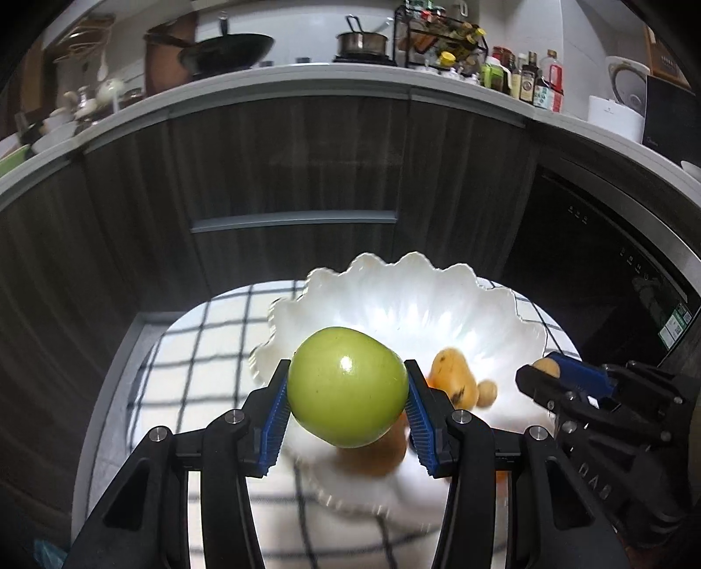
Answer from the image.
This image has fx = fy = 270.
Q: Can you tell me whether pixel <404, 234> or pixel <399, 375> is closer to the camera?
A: pixel <399, 375>
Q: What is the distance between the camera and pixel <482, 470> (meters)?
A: 0.05
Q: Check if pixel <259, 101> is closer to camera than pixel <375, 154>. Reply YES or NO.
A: YES
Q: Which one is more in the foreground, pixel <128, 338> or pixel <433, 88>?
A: pixel <433, 88>
